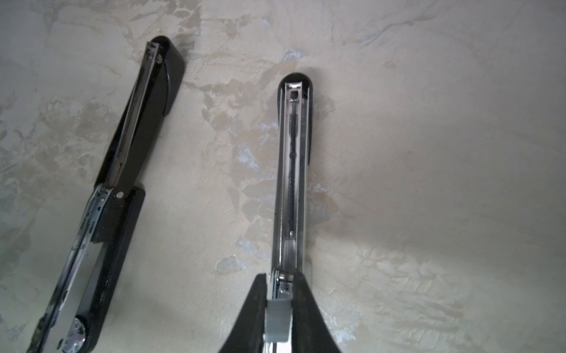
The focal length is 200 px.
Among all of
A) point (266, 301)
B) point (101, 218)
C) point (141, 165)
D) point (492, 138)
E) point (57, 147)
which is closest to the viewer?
point (266, 301)

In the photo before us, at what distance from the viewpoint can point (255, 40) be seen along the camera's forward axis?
19.9 cm

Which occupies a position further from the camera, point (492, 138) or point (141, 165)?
point (141, 165)

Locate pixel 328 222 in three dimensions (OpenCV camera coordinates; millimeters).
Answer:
(40, 37, 161)

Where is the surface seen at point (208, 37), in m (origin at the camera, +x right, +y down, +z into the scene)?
(-0.076, -0.136, 0.211)

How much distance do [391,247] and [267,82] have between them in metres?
0.170

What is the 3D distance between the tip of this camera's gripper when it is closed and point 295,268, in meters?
0.049

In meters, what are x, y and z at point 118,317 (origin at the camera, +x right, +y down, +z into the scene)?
(-0.150, 0.125, 0.184)

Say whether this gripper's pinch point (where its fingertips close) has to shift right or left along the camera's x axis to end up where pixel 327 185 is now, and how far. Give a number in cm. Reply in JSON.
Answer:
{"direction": "right", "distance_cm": 4.0}

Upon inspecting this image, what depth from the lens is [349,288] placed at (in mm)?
151

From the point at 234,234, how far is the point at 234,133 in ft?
0.286

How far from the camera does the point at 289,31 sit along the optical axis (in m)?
0.193

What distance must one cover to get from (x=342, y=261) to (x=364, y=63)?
0.158 meters

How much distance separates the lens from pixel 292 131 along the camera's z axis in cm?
15.6

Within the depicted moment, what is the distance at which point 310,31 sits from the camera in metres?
0.189

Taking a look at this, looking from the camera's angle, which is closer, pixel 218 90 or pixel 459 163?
pixel 459 163

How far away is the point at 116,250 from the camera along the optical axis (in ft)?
0.611

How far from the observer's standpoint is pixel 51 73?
0.249m

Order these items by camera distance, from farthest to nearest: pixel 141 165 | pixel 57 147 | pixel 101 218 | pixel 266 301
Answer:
pixel 57 147, pixel 141 165, pixel 101 218, pixel 266 301

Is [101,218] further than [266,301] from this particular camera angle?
Yes

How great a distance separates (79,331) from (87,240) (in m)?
0.084

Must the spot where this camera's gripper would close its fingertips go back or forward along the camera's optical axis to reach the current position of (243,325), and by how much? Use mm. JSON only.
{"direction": "back", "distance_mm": 31}

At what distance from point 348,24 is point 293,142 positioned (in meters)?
0.121

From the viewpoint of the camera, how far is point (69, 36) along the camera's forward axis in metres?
0.253

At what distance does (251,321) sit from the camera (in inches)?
2.57

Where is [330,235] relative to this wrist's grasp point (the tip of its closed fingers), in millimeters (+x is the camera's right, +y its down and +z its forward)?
(42, -4, 65)

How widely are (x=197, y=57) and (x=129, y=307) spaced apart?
238mm
